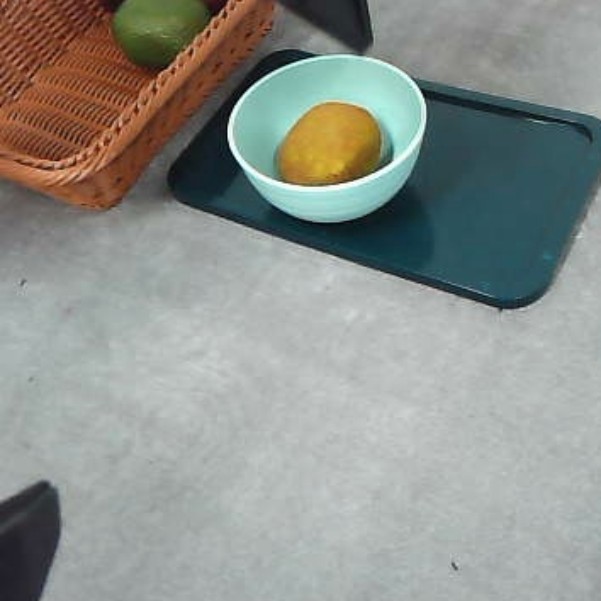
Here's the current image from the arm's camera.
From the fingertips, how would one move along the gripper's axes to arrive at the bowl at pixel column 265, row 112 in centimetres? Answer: It needs 4.8 centimeters to the left, 1.9 centimeters up and 40.1 centimeters forward.
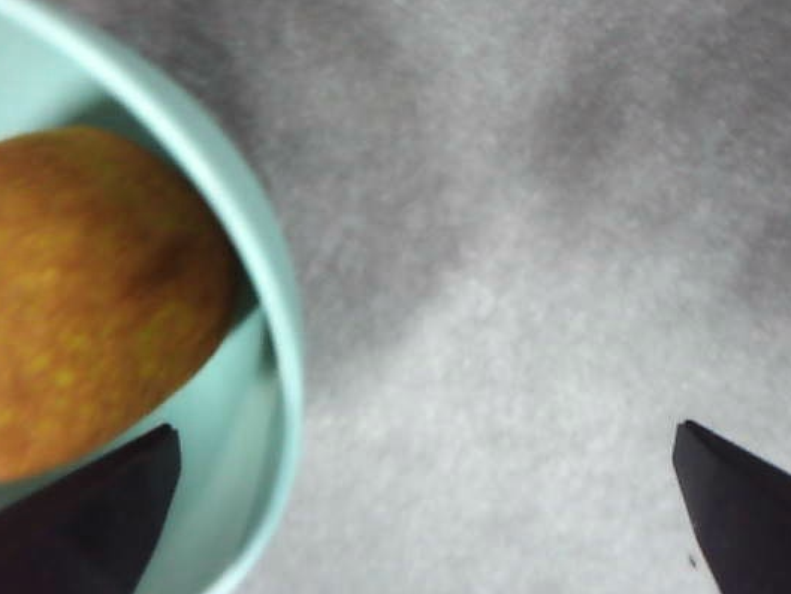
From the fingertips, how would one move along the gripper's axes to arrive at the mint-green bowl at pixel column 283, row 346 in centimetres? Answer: It needs 2.1 centimeters to the left, 3.0 centimeters up and 2.0 centimeters back.
